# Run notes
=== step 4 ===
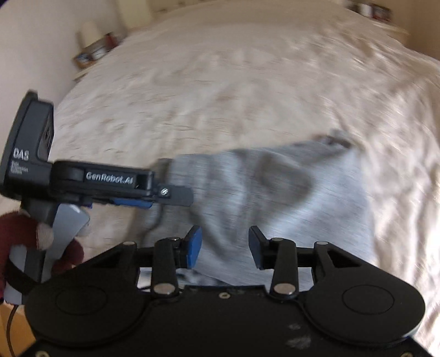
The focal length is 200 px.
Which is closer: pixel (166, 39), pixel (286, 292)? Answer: pixel (286, 292)
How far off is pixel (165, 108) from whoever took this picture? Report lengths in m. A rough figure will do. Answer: 0.40 metres
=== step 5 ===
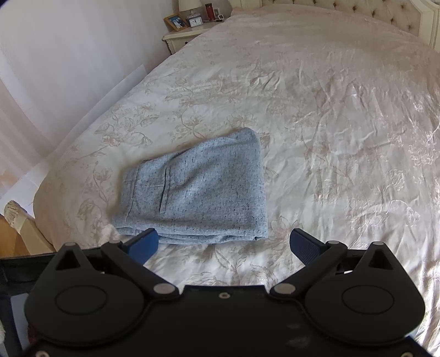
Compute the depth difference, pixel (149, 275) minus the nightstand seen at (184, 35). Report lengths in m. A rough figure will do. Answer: -1.22 metres
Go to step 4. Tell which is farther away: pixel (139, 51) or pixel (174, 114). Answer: pixel (139, 51)
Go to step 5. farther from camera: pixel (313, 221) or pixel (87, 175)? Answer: pixel (87, 175)
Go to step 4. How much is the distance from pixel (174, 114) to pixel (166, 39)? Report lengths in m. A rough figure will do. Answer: 0.84 metres
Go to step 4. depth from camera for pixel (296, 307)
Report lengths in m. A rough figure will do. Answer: 0.05 metres
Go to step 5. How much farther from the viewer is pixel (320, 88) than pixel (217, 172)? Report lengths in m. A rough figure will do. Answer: 0.14 metres
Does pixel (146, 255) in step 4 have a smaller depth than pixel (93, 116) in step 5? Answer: yes
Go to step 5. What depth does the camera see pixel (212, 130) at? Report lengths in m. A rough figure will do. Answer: 0.43 metres
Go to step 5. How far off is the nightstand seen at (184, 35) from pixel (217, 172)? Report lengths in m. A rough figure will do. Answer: 1.53 metres
